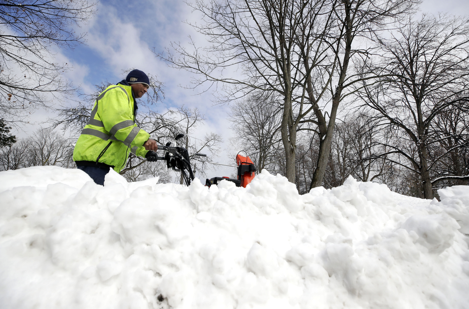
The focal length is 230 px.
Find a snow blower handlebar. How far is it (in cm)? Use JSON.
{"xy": [178, 160], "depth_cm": 231.3}
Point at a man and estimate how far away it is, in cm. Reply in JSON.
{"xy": [114, 129], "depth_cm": 183.0}
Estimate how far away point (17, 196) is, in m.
1.057
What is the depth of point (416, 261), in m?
1.111
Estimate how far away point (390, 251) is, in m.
1.122
